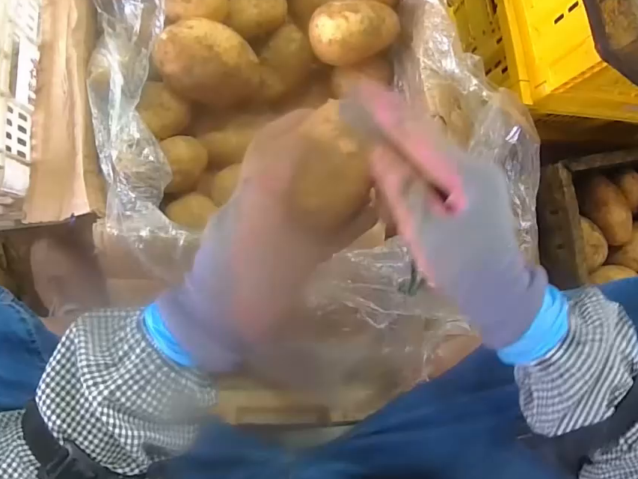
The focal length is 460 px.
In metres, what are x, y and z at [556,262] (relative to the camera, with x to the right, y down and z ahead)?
(0.303, 0.031, 0.530)

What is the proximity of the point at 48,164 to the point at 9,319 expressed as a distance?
0.245m

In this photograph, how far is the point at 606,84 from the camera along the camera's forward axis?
0.490m

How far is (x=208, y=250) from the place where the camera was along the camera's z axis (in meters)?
0.239

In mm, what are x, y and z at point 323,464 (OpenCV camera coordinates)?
(7, 229, 429)

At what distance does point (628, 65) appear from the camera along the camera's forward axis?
0.363m

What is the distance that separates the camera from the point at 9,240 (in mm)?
652

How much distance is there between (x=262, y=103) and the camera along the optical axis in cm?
53.8

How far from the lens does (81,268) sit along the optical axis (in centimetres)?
59.0

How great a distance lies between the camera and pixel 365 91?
0.257 m

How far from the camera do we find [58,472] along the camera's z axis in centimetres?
20.9

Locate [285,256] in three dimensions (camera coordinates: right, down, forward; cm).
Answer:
(-1.9, 1.0, 26.1)

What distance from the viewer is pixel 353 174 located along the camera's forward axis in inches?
10.84
